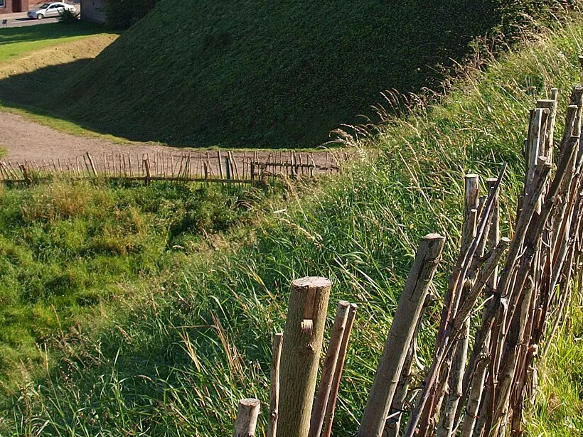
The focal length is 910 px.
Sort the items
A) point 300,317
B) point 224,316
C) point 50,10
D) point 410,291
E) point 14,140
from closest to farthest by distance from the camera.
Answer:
point 300,317
point 410,291
point 224,316
point 14,140
point 50,10

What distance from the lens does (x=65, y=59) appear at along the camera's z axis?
139ft

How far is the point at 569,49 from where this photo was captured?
9600 mm

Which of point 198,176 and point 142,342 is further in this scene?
point 198,176

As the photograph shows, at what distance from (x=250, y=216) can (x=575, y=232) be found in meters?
9.10

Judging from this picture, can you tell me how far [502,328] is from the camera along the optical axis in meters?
3.45

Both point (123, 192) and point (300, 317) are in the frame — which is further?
point (123, 192)

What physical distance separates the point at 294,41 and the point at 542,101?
22.4 m

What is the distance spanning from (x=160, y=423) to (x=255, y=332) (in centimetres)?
86

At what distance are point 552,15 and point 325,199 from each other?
1097 cm

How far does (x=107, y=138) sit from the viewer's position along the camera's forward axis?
24691 mm

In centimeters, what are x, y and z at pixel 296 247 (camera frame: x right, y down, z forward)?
(5, 20, 673)

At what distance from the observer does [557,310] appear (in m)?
4.64

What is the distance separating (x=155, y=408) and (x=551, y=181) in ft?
7.76

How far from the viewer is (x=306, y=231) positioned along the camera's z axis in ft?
21.6

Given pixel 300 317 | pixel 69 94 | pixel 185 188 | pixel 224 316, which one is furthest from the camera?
pixel 69 94

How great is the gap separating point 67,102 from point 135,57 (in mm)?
3193

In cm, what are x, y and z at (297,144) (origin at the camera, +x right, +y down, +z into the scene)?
(16, -177, 2164)

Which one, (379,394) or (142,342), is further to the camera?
(142,342)

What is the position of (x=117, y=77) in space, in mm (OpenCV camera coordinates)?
(-6011, -4925, 31849)

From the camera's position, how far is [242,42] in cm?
2746

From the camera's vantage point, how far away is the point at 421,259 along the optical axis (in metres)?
2.29

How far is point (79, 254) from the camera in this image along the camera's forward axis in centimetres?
1540
